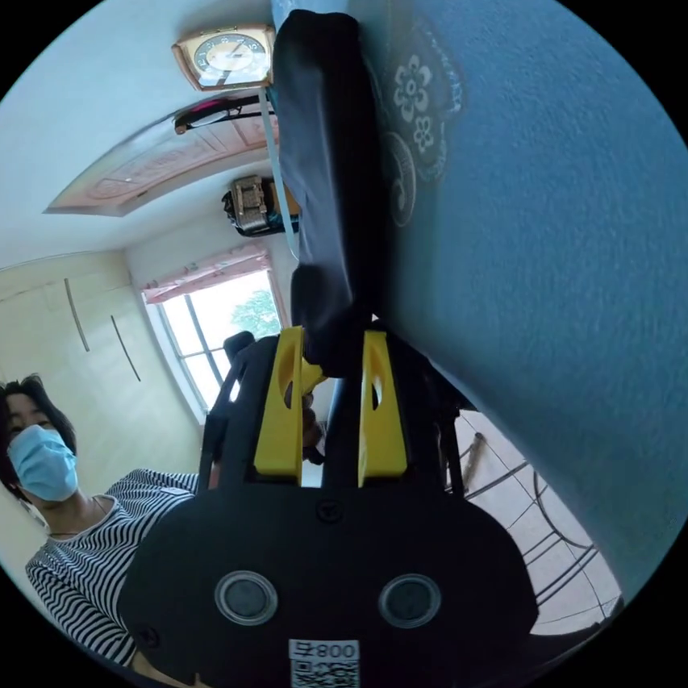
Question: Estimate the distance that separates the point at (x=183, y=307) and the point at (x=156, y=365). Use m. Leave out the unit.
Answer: 1.162

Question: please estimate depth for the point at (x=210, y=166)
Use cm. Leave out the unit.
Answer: 156.9

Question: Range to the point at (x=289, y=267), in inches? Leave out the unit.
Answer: 124.7

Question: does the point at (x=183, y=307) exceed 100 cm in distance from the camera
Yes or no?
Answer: yes

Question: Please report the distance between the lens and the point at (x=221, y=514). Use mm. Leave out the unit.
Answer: 41

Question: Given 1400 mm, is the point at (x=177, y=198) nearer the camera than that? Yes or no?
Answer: no

